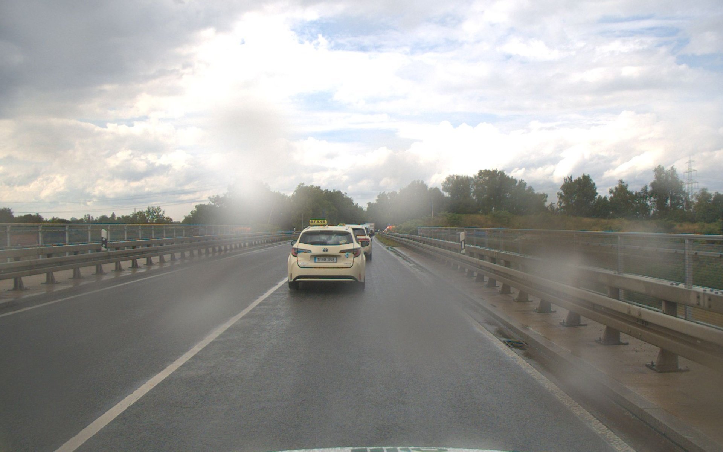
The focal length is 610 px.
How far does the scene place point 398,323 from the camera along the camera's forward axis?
31.1 ft

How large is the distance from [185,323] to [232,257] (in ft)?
60.3

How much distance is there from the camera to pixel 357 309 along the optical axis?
35.9 ft

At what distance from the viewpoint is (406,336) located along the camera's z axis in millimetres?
8309

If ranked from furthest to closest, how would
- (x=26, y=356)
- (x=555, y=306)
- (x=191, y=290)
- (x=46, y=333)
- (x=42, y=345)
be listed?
1. (x=191, y=290)
2. (x=555, y=306)
3. (x=46, y=333)
4. (x=42, y=345)
5. (x=26, y=356)

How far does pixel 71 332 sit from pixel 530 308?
7224 mm

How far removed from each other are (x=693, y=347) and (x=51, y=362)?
639 cm

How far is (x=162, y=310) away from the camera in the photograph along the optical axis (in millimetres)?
10662

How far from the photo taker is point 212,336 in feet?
26.9

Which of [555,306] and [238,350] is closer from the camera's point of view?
[238,350]

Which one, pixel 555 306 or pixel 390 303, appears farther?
pixel 390 303

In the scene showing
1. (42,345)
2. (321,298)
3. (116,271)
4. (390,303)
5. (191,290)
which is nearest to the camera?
(42,345)

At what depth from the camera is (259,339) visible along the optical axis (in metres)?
8.00

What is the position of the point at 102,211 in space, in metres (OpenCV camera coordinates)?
(-7.18, -0.27, 16.44)

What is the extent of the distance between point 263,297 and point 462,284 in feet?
16.2

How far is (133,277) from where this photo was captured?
663 inches

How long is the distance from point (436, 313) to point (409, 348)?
3116 millimetres

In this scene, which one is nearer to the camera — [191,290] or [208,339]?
[208,339]

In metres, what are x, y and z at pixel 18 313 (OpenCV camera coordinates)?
(-5.85, 1.45, 10.19)

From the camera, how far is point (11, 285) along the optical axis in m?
13.8

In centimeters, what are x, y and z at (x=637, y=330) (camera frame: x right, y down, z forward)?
(273, 104, 615)

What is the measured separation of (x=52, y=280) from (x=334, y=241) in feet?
21.7

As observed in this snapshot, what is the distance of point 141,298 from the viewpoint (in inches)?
481
